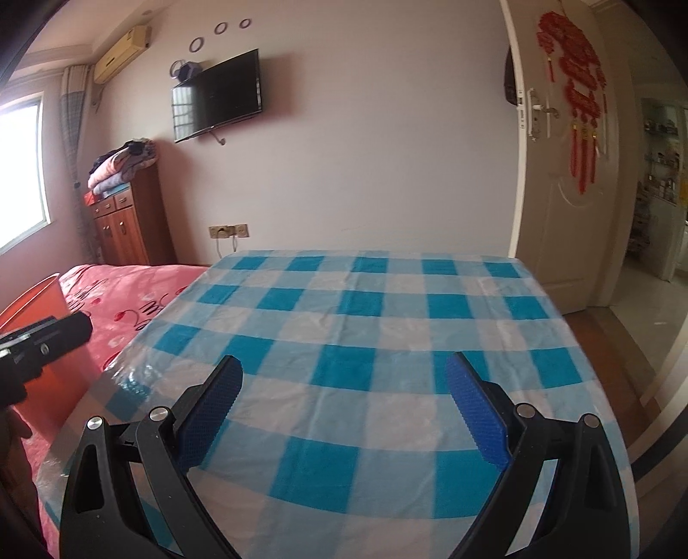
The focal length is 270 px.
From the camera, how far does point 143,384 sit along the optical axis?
22.1 centimetres

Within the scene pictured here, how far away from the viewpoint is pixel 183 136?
51.41 inches

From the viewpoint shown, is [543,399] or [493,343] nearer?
[543,399]

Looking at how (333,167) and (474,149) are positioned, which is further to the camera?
(333,167)

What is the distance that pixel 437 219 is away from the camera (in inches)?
53.05

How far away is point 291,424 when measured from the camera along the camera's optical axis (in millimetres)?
194

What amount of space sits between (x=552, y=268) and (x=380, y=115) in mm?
1130

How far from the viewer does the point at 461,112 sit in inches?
40.51

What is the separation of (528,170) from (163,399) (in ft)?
3.879

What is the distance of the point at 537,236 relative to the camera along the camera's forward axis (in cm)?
89.2

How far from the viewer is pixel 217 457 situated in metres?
0.161

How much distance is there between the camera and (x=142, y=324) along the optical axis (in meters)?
0.497

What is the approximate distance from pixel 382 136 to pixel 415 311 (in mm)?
1184

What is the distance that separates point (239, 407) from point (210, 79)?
177.1cm

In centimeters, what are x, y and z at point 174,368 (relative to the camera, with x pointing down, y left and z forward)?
(9.7, 19.7, 24.8)

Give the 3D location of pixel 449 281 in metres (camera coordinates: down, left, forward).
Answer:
(-0.005, -0.154, 0.376)

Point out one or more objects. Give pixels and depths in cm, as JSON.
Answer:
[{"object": "checked tablecloth", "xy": [366, 326], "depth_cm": 30.2}]

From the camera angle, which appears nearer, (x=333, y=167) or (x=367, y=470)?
(x=367, y=470)
